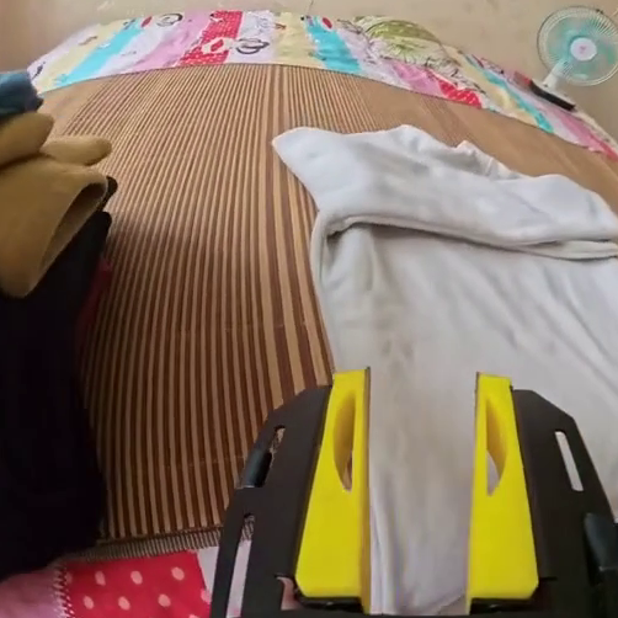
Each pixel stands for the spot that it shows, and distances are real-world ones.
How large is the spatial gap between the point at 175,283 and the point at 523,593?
1.024ft

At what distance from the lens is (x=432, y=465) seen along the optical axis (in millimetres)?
206

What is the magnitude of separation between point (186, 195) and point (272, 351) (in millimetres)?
223

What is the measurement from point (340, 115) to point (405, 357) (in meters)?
0.48

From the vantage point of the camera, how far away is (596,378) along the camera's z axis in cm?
26.4

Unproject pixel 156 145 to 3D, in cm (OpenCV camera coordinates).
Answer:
(-21.7, -22.3, 45.0)

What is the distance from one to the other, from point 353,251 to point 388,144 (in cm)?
25.3

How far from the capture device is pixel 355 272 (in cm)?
29.7

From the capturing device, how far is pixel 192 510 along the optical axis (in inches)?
7.56

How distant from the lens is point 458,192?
443 millimetres

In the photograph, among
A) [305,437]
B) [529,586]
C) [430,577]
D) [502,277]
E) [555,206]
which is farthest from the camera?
[555,206]

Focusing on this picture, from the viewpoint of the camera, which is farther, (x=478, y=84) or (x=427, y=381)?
(x=478, y=84)

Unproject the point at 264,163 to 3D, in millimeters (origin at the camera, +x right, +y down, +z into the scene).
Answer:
(-63, -180, 430)

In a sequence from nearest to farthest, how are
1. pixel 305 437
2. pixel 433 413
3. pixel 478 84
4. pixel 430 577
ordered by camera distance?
pixel 305 437 < pixel 430 577 < pixel 433 413 < pixel 478 84

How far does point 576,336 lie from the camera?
29.8 cm

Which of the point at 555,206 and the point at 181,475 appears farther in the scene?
the point at 555,206

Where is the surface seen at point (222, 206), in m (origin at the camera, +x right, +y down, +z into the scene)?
(-0.094, -0.108, 0.369)

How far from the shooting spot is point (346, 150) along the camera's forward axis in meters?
0.40

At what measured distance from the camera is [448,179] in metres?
0.45

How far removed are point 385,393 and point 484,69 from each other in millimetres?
1499

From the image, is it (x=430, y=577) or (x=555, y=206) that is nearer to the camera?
(x=430, y=577)

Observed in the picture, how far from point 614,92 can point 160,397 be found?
2.22m

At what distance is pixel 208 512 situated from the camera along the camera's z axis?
0.629 feet
